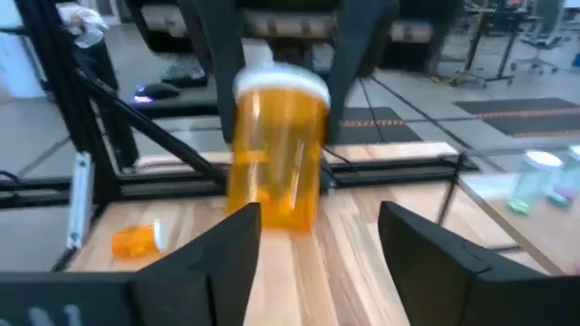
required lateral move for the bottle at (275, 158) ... left
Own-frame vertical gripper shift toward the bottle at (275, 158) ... up
